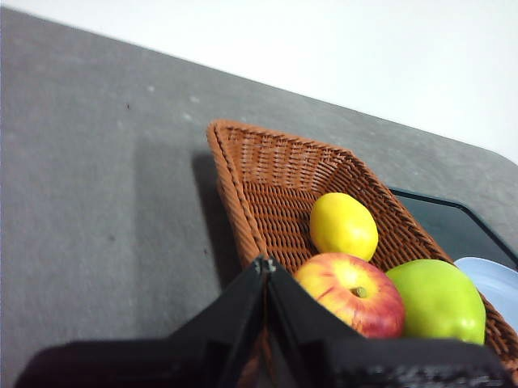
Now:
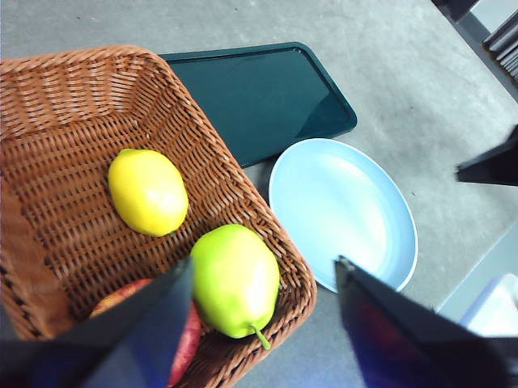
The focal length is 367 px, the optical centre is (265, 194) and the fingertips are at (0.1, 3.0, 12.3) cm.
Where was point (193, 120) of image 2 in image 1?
[382, 194]
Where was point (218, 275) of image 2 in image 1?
[423, 280]
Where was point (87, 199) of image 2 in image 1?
[286, 229]
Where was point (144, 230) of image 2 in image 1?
[338, 249]
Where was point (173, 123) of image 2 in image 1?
[361, 200]
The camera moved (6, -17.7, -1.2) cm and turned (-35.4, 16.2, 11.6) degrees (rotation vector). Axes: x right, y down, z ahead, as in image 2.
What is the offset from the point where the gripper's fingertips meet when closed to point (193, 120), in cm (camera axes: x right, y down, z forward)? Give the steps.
In image 1: (382, 194)
Lens distortion: small
Without the rotation = (382, 194) rotated by (35.4, -16.2, -11.6) degrees = (257, -79)
Disparity in y = -79 − 120 = -199 px
Pixels from centre = -79 − 194 = -273 px
Depth = (focal length × move down − pixels from centre × move ahead) / disparity = (367 × (-17.7) − (-273) × (-1.2)) / (-199) = (-6495.9 − 327.6) / (-199) = -6823.5 / (-199) = 34.3 cm
Right of the camera = (x − centre x) × depth / focal length = (193 − 265) × 34.3 / 367 = -6.7 cm
Down from the camera = (y − centre y) × depth / focal length = (120 − 194) × 34.3 / 367 = -6.9 cm
Offset = (right, down, depth) − fingertips = (-6.7, -6.9, 34.3) − (0.1, 3.0, 12.3) = (-6.8, -9.9, 22.0) cm
Would the fingertips close on that exact spot? no
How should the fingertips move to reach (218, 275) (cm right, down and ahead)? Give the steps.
In image 1: (423, 280)
Lens distortion: small
Without the rotation = (423, 280) rotated by (35.4, -16.2, -11.6) degrees = (305, 23)
Disparity in y = 23 − 275 = -252 px
Pixels from centre = 23 − 194 = -171 px
Depth = (focal length × move down − pixels from centre × move ahead) / disparity = (367 × (-17.7) − (-171) × (-1.2)) / (-252) = (-6495.9 − 205.2) / (-252) = -6701.1 / (-252) = 26.6 cm
Right of the camera = (x − centre x) × depth / focal length = (218 − 265) × 26.6 / 367 = -3.4 cm
Down from the camera = (y − centre y) × depth / focal length = (275 − 194) × 26.6 / 367 = 5.9 cm
Offset = (right, down, depth) − fingertips = (-3.4, 5.9, 26.6) − (0.1, 3.0, 12.3) = (-3.5, 2.9, 14.3) cm
Would the fingertips close on that exact spot? no
